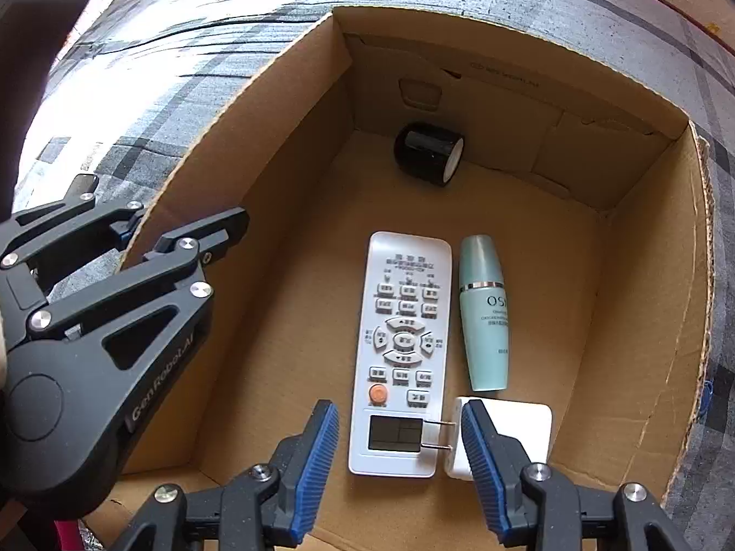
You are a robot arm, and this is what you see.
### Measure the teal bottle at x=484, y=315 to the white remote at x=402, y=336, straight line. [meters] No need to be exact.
0.04 meters.

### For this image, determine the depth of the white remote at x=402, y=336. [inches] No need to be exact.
7 inches.

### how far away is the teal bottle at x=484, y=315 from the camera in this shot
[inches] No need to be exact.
7 inches.

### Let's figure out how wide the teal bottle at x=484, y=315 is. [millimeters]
25 millimeters.

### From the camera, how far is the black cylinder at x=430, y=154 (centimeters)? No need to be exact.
19 centimeters.

